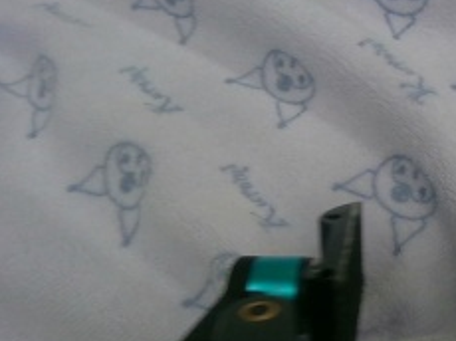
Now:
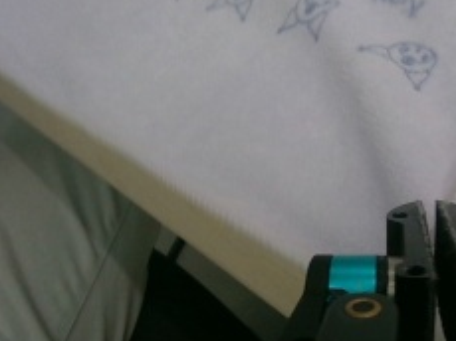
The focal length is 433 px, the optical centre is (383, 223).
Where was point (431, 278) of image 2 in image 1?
on the gripper
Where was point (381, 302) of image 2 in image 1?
on the gripper
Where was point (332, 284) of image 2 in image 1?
on the gripper
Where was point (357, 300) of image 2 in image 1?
on the gripper
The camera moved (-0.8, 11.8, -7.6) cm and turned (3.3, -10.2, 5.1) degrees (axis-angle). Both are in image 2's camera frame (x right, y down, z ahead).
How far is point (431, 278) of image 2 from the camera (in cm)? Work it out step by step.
In image 1: it moves with the camera, so can't triangulate
Depth by eye ≈ 7.5 cm
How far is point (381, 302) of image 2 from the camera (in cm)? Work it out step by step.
In image 1: it moves with the camera, so can't triangulate
Depth by eye ≈ 6.9 cm
